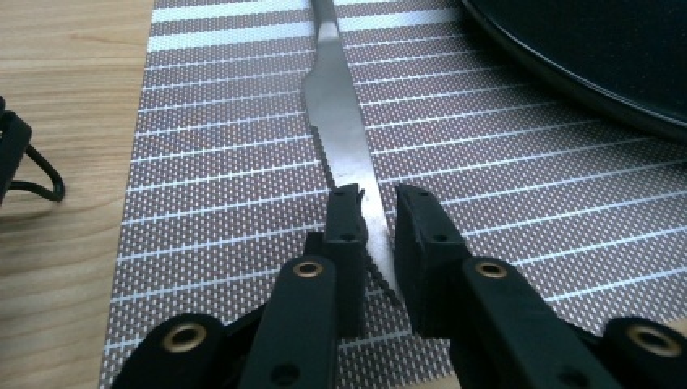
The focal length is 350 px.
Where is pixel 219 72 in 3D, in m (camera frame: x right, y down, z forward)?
(-0.054, -0.054, 0.152)

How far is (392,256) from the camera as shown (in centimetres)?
9.5

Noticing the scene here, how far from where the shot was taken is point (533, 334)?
5.2 cm

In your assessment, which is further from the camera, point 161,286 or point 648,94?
point 648,94

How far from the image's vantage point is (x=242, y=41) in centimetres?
16.3

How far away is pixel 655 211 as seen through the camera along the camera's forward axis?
0.403ft

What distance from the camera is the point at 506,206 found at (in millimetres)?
122

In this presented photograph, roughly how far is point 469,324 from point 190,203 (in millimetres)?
95

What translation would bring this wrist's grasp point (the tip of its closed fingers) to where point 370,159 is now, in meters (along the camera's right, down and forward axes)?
(0.000, -0.021, 0.016)

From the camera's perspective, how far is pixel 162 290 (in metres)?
0.104

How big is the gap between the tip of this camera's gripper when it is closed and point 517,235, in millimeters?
48

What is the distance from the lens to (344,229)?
0.078 metres

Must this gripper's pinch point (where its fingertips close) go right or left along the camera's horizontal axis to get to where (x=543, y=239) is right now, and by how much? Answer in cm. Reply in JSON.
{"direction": "right", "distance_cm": 5.6}

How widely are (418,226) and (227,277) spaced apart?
0.061m

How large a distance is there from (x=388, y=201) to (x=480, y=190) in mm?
40

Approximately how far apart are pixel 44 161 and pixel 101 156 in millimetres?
17

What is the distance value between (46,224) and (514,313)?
5.40 inches

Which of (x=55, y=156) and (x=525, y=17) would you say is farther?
(x=525, y=17)

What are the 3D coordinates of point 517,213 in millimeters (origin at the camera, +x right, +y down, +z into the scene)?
(59, 6, 121)

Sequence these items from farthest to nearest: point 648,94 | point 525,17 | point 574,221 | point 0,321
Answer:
point 525,17, point 648,94, point 574,221, point 0,321

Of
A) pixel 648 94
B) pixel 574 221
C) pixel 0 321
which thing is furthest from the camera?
pixel 648 94

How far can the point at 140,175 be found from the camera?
0.124m

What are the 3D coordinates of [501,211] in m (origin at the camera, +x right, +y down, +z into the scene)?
(0.054, 0.005, 0.121)

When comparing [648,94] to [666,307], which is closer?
[666,307]

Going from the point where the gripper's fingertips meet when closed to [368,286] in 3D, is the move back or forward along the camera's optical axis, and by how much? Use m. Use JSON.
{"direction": "back", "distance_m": 0.021}

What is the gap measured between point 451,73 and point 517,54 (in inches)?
1.22

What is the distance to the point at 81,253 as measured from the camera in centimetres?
10.9
